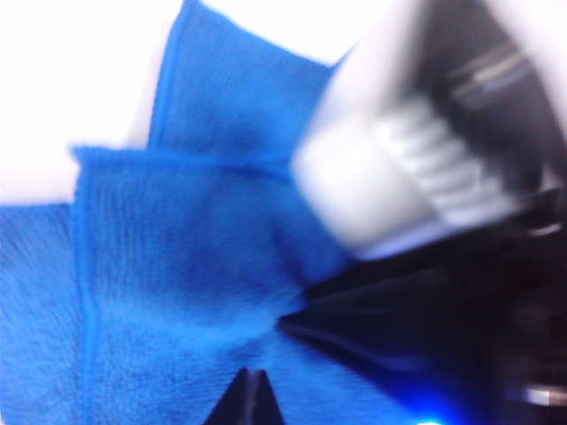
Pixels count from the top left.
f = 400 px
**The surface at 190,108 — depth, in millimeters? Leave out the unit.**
152

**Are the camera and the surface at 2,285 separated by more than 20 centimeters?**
No.

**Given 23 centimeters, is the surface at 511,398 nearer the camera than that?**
Yes.

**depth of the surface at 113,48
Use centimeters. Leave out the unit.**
13.9

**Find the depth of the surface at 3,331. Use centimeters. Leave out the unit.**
12.3

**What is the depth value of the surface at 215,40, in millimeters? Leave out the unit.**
156

